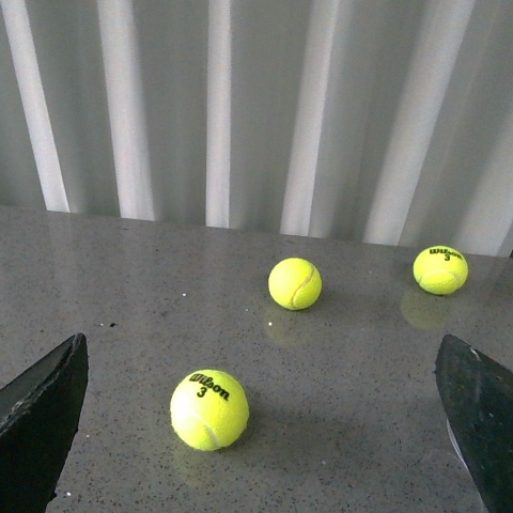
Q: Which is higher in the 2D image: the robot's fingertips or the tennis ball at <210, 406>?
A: The robot's fingertips
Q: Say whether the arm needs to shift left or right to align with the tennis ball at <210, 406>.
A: Left
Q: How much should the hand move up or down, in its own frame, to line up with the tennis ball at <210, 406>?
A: 20.5 centimetres down
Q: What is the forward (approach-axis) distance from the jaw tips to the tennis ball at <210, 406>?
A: Roughly 16.4 centimetres
